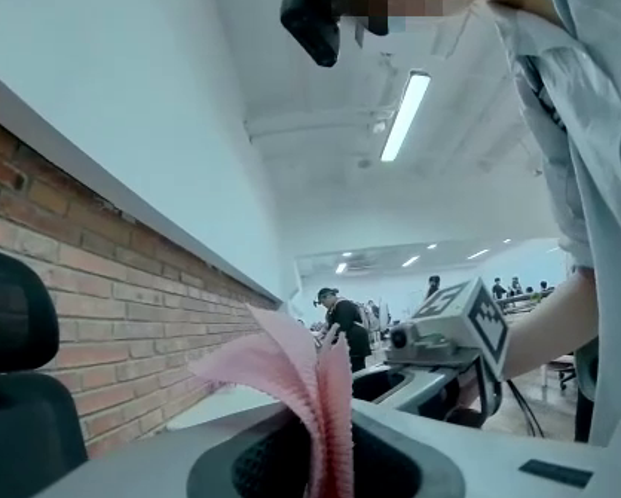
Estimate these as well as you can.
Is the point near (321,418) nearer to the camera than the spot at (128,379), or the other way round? the point near (321,418)
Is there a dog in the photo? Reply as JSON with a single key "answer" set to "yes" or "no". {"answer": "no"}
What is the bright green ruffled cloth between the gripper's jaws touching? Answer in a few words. The ruffled cloth is pink, not green.
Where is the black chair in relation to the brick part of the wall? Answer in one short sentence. The black chair is next to the brick part of the wall, on the left side of the photo.
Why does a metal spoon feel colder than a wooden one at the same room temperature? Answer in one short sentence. Metal conducts heat away from your hand faster than wood does.
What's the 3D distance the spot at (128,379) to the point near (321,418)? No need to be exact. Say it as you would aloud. eighty-four centimetres
